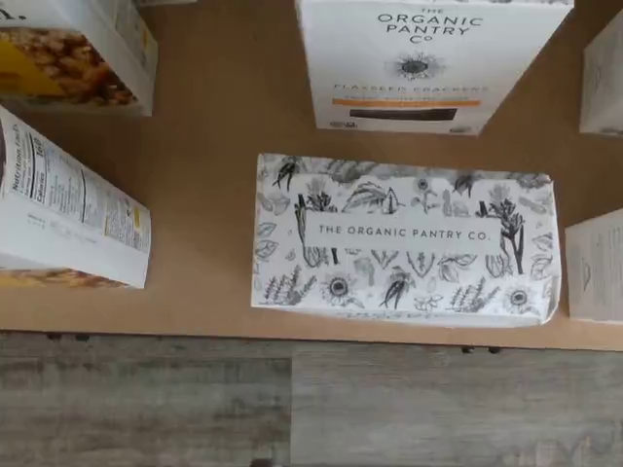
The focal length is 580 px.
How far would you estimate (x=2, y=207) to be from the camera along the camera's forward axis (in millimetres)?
230

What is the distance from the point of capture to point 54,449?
0.476 meters

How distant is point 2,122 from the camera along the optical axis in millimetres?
232

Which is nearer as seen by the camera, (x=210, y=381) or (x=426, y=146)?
(x=426, y=146)

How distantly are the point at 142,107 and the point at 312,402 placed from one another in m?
0.262

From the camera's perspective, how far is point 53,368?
1.595 feet

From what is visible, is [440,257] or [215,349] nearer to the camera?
[440,257]

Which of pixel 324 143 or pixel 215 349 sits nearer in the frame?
pixel 324 143

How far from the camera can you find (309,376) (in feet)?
1.580

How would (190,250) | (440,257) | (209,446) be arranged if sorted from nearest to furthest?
(440,257) → (190,250) → (209,446)

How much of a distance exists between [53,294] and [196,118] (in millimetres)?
163

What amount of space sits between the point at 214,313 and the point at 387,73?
0.671 ft

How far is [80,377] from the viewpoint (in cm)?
48.5

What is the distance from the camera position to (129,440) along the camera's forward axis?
1.561 ft

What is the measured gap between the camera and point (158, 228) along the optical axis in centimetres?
42.5

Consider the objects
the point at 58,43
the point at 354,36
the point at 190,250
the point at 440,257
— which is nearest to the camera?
the point at 440,257

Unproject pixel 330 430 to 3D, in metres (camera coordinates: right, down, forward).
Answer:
(0.009, 0.150, 0.474)

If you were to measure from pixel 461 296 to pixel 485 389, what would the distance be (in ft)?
0.897

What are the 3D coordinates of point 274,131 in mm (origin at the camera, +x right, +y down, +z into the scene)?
(-33, -84, 436)

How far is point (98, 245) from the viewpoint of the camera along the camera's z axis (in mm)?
327

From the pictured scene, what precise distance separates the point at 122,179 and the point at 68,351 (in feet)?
0.528

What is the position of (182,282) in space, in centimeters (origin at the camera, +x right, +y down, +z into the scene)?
(-9.8, 2.7, 42.1)

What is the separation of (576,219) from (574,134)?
63 millimetres
